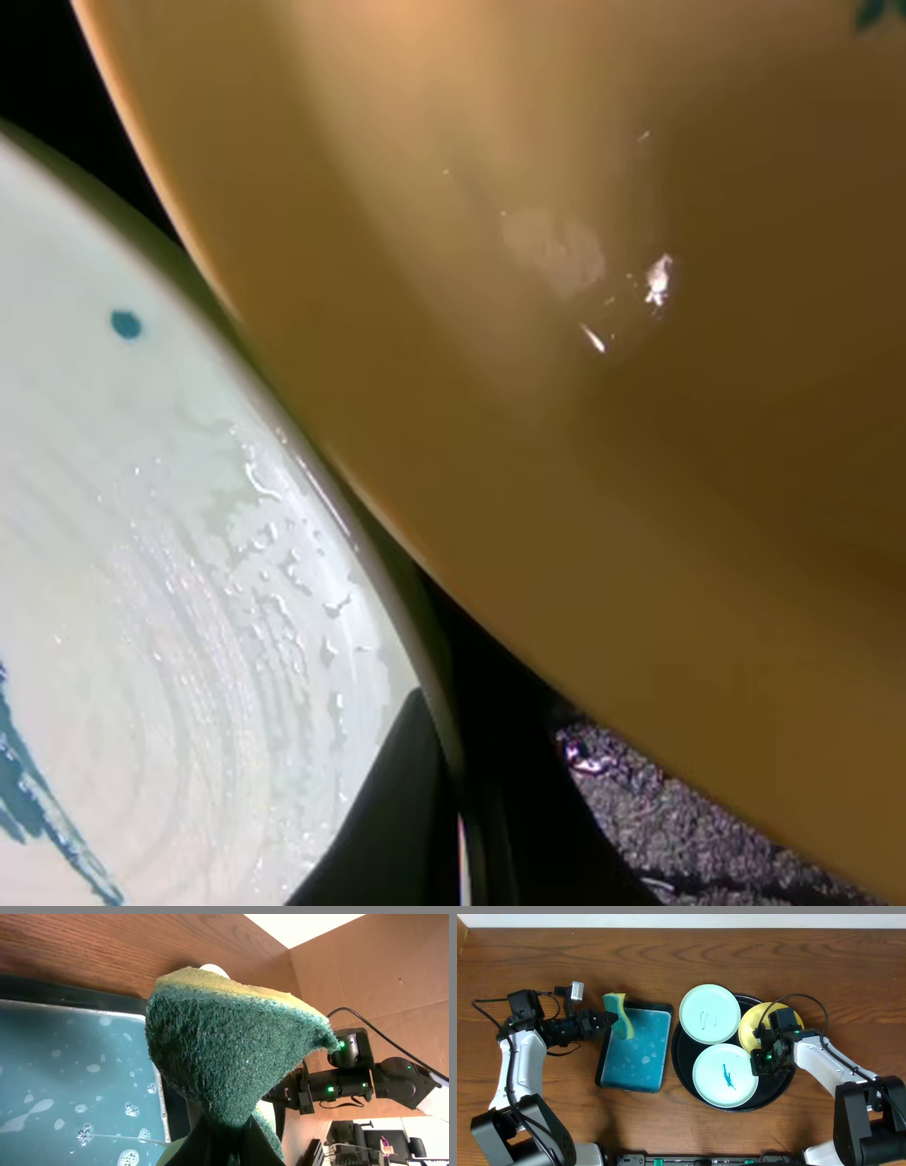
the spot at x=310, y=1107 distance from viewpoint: 42 cm
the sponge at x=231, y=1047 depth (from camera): 7 cm
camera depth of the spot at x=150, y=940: 34 cm
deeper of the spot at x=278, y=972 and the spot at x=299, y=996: the spot at x=299, y=996
